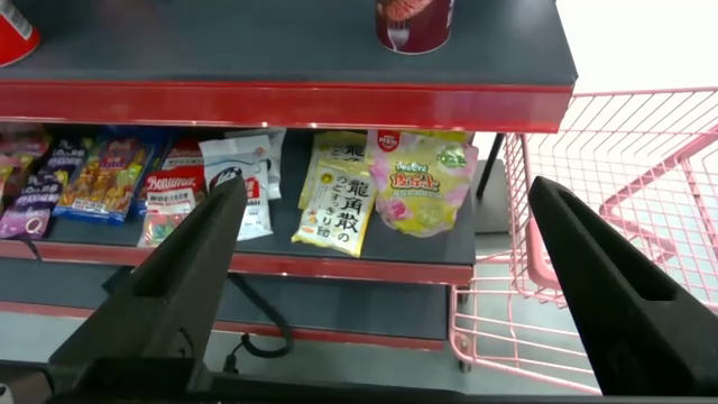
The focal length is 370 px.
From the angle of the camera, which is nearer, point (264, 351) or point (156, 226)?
point (156, 226)

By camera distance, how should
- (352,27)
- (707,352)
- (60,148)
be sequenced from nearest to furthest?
(707,352), (352,27), (60,148)

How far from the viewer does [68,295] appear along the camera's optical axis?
3.660 ft

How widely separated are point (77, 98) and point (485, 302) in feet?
3.294

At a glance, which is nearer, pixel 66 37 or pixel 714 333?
pixel 714 333

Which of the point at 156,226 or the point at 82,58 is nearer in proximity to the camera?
the point at 82,58

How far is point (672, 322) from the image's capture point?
0.070m

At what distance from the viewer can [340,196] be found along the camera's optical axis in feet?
2.354

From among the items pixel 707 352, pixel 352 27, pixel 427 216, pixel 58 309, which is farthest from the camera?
pixel 58 309

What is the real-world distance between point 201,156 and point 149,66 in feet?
1.523

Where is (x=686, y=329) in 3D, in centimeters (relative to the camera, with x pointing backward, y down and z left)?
(-6.9, 2.4, -6.3)

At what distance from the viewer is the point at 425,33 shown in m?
0.290

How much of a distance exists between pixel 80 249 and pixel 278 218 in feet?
1.369

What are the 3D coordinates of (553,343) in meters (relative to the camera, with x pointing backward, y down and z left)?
(-0.997, 0.390, -0.540)

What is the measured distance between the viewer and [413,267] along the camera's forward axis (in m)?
0.673

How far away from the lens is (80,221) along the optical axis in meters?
0.757

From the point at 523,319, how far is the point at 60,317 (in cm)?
148.4

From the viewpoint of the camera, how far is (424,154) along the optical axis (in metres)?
0.574

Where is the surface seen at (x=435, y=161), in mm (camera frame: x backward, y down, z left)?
(-572, -64, -124)

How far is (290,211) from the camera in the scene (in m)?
0.735

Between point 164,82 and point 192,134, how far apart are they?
1.759 ft

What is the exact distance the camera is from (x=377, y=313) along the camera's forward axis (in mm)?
1026

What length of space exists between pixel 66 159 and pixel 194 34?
687 millimetres
